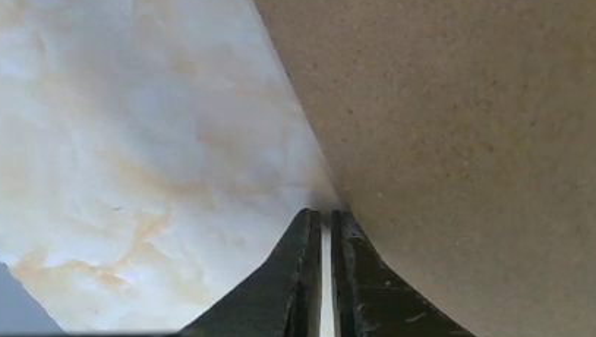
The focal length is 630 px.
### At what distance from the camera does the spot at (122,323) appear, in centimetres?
19.8 cm

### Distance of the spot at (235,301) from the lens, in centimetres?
9.1 cm

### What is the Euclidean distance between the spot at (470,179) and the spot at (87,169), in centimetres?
9.4 cm

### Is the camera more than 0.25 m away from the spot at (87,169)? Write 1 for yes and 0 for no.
0

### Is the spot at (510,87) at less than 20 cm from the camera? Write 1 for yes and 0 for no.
1

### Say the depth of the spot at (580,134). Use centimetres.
12.0 cm

